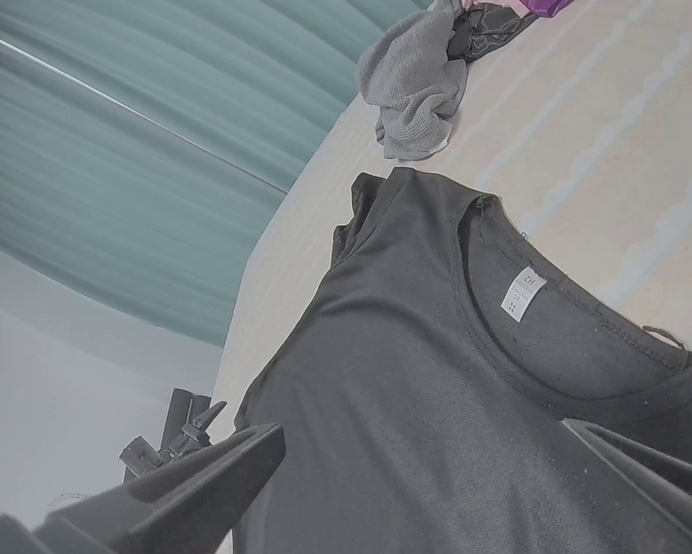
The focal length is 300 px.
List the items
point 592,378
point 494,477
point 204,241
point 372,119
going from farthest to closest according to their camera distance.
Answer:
point 204,241 → point 372,119 → point 494,477 → point 592,378

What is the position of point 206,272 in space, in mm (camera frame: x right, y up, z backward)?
(-1022, 32, -2166)

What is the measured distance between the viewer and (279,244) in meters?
0.97

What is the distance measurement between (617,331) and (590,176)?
105 millimetres

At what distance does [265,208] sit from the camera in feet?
6.04

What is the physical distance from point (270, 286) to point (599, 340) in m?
0.78

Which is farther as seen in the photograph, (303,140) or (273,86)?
(303,140)

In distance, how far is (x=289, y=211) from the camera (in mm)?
1095

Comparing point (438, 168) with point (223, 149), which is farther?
point (223, 149)

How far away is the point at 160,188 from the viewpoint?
5.569ft

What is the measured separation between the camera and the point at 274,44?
123.1 cm

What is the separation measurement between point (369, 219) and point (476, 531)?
32.2cm

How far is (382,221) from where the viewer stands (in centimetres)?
33.7

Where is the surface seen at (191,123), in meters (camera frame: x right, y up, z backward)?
(-0.852, 0.797, -1.462)

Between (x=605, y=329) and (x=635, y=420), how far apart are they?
0.154 ft

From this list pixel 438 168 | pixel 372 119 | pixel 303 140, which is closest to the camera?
pixel 438 168

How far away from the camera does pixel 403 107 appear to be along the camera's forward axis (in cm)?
31.3

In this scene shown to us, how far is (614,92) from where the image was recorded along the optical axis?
141 mm

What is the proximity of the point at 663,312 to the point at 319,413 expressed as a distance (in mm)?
316

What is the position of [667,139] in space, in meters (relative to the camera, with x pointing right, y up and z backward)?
(0.180, 0.083, -0.101)

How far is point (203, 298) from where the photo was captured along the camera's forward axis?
7.689 ft

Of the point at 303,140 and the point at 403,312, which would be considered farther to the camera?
the point at 303,140

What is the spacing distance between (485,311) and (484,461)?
0.304 ft
